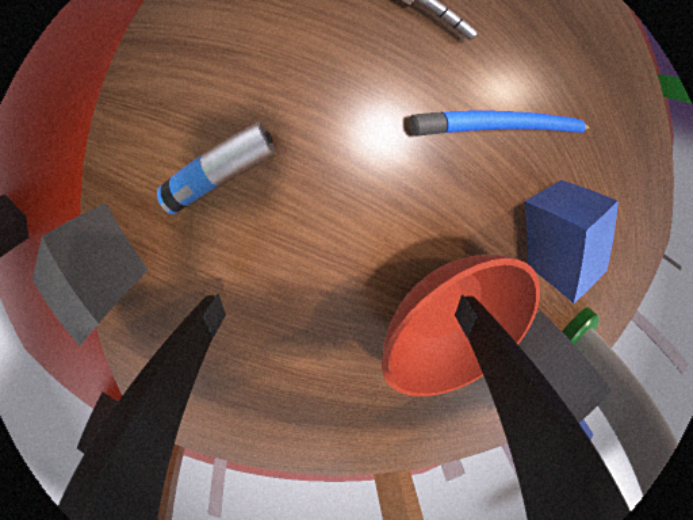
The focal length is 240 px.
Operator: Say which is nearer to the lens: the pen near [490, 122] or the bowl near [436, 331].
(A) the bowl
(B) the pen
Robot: B
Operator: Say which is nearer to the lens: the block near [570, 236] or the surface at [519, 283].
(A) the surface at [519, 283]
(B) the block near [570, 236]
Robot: B
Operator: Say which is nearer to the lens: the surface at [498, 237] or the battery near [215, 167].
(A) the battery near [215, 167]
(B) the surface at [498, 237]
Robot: A
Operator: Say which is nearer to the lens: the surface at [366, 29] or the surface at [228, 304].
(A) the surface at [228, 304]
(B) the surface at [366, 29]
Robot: B
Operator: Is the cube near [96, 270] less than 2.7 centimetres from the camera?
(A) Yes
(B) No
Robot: B
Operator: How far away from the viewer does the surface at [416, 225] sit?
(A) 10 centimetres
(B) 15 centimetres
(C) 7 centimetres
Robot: A
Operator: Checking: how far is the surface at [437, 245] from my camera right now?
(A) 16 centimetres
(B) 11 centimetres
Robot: B
